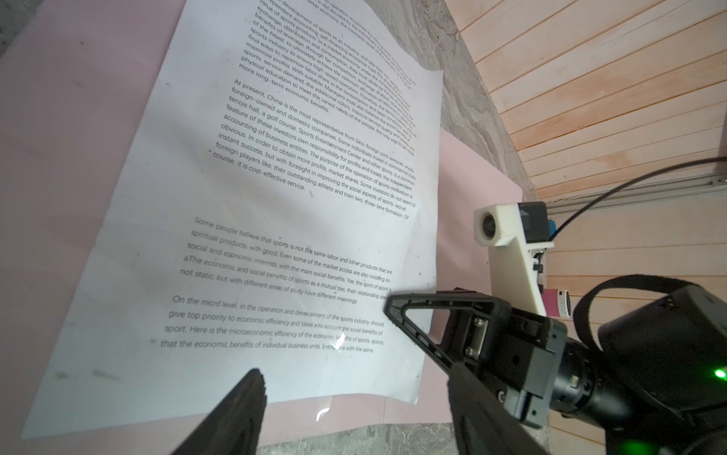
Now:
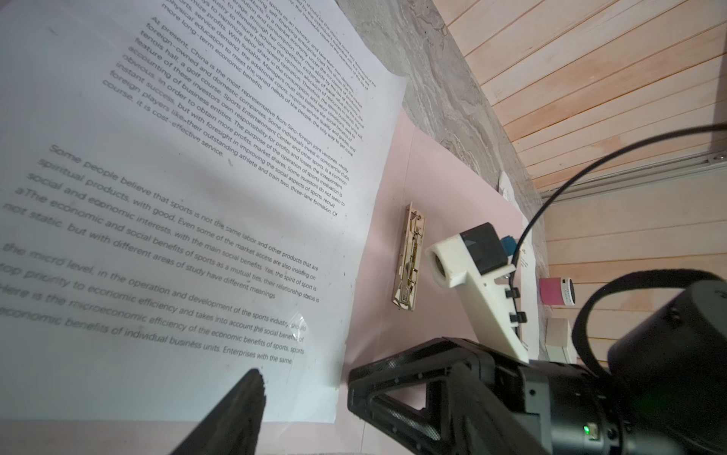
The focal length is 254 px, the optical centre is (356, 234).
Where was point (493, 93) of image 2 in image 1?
[502, 101]
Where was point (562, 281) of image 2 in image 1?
[559, 293]
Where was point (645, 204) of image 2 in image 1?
[647, 222]
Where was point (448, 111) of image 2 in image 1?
[456, 117]
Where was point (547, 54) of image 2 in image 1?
[558, 66]
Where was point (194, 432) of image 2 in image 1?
on the gripper
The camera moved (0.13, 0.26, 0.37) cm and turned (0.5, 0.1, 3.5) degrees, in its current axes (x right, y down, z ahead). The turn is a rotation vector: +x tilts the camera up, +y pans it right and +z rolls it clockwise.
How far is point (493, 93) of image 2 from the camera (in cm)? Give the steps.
Match in image 1: (502, 101)
Lens distortion: small, but non-square pixels can throw off triangulation
Depth by eye ≈ 57.2 cm
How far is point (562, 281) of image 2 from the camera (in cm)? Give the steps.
Match in image 1: (559, 293)
Lens distortion: small
Without the rotation = (559, 293) rotated by (-0.5, -0.1, -3.5) degrees = (562, 283)
Shift in y = 283 − 281 = 2 px, too small to triangulate
Depth by eye ≈ 59.5 cm
